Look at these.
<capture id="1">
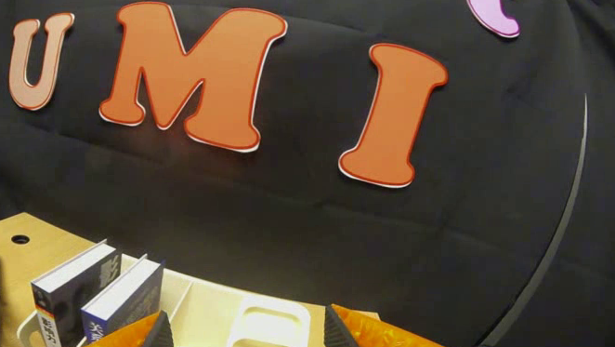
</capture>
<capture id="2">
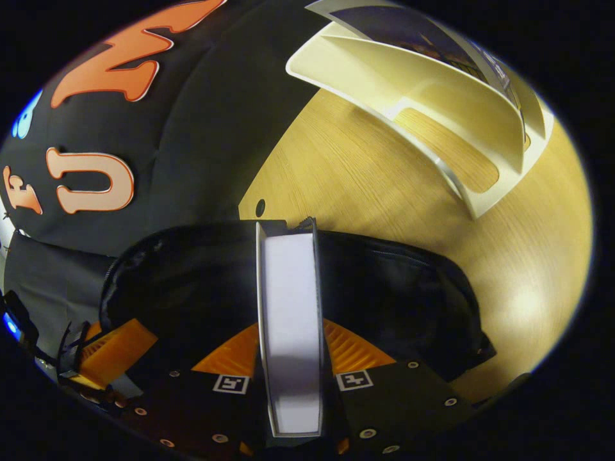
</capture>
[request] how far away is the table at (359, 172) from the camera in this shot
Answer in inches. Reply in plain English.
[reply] The depth at the table at (359, 172) is 12.8 inches.
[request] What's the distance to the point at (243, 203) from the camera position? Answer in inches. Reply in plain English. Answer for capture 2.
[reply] The camera is separated from the point at (243, 203) by 27.1 inches.
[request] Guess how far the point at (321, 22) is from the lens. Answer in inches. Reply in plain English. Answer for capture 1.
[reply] The point at (321, 22) sits 19.9 inches from the camera.
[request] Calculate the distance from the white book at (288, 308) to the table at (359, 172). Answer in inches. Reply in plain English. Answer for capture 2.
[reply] The distance separating the white book at (288, 308) and the table at (359, 172) is roughly 11.2 inches.
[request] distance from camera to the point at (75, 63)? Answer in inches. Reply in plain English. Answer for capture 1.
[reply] From where the picture was taken, the point at (75, 63) is about 19.8 inches away.
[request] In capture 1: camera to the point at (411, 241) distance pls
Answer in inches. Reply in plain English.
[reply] The depth at the point at (411, 241) is 24.8 inches.
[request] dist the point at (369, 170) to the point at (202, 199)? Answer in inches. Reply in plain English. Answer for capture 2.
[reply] The Euclidean distance from the point at (369, 170) to the point at (202, 199) measures 21.1 inches.
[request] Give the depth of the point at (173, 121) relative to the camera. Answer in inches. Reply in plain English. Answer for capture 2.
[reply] The distance between the lens and the point at (173, 121) is 13.0 inches.
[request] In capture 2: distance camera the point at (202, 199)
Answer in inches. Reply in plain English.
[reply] The estimated depth of the point at (202, 199) from the camera is 23.9 inches.
